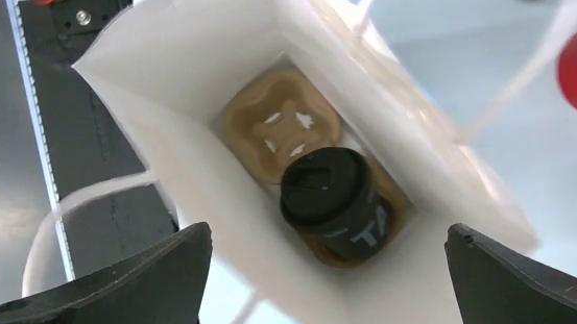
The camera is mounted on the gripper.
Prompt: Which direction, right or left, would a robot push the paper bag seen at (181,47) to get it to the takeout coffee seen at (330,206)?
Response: Right

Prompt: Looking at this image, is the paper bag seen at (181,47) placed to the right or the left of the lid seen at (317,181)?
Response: Left

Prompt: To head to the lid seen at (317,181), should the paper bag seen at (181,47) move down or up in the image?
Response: Down

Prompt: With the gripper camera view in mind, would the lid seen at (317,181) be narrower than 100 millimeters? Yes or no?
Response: Yes

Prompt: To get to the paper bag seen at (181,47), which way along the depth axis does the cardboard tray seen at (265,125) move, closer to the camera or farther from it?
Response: Closer

